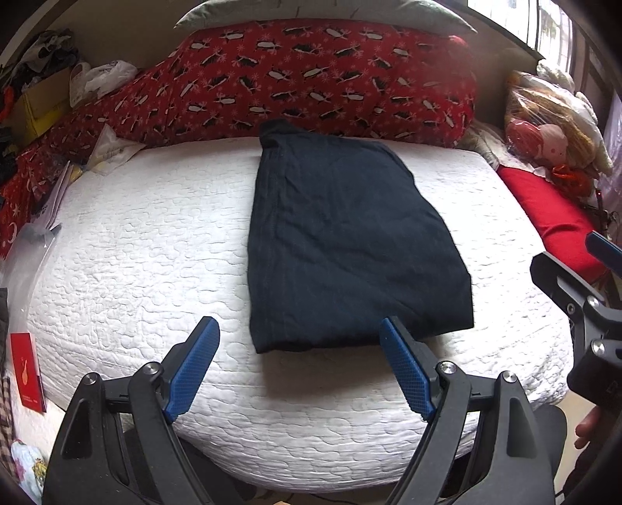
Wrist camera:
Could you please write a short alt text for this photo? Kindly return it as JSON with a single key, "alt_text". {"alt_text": "A folded dark garment on a white quilted surface, with black and blue gripper jaws in the foreground"}
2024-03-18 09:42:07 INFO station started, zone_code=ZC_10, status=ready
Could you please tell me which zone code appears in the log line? ZC_10
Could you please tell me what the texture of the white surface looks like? Quilted, with wavy stitched lines
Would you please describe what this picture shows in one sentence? A dark piece of folded fabric lies on a white quilted bed-like surface, with red patterned fabric behind it, bags around the edges and black grippers with blue pads in front.
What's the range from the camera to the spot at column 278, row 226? 9.6 inches
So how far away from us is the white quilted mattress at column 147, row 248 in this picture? 11.7 inches
